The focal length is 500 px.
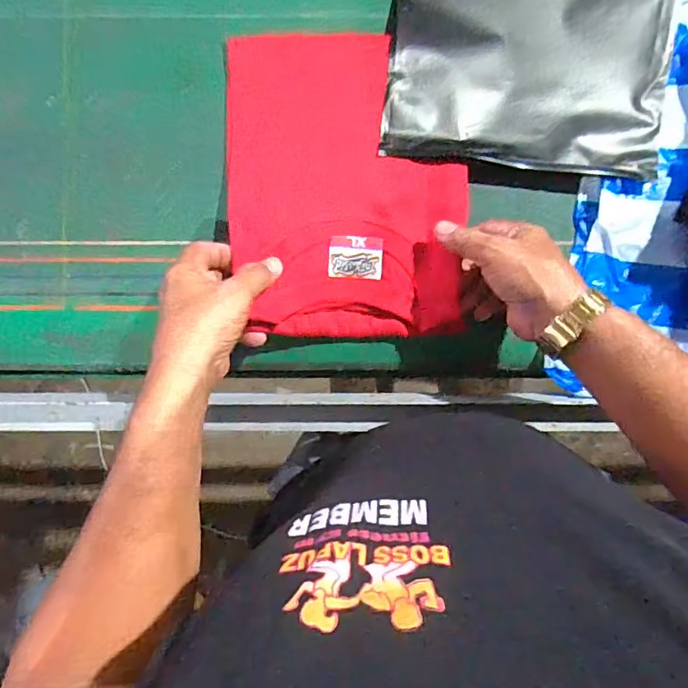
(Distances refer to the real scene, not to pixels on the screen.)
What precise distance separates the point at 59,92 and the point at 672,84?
587 mm

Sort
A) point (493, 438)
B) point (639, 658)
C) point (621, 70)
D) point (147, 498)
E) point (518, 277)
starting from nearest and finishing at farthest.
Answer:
point (639, 658) → point (147, 498) → point (518, 277) → point (493, 438) → point (621, 70)

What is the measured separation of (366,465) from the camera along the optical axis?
1.395 feet

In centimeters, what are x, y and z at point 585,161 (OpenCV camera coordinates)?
(22.3, -16.8, 46.2)

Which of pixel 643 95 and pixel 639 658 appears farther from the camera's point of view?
pixel 643 95

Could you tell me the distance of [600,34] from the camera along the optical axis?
1.527 feet

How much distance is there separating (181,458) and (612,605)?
0.28 m

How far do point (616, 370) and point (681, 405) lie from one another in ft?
0.14

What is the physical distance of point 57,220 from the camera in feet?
1.61

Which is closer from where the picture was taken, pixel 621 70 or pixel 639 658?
pixel 639 658

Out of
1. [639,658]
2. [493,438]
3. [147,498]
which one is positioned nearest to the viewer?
[639,658]

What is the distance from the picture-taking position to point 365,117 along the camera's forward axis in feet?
1.53

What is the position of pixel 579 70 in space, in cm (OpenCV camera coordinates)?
(21.9, -25.5, 46.7)

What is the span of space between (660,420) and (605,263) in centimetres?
19.2

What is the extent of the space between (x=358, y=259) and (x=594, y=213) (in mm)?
228

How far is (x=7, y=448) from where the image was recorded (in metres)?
1.36

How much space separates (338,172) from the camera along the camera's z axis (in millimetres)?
469

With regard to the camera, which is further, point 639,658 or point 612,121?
point 612,121

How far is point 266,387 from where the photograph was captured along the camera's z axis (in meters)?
1.22

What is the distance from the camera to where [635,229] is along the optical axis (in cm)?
47.2

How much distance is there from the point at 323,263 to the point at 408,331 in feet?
0.34

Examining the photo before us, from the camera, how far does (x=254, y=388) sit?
1.17 meters

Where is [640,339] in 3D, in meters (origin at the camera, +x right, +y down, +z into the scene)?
(0.202, -0.003, 0.342)
